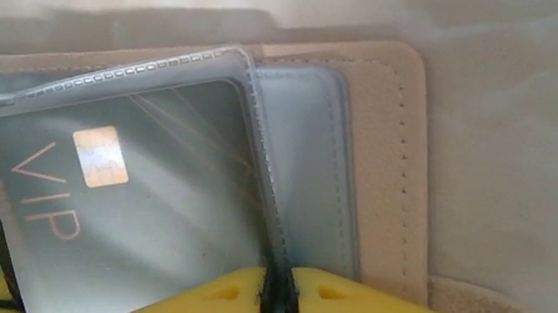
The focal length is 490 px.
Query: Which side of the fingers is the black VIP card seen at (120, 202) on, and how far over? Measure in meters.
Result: Left 0.034 meters
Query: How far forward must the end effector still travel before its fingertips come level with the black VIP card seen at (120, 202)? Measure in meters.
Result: 0.015 meters
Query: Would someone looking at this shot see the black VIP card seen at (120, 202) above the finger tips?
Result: Yes
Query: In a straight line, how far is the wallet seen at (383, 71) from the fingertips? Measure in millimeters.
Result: 46 millimeters
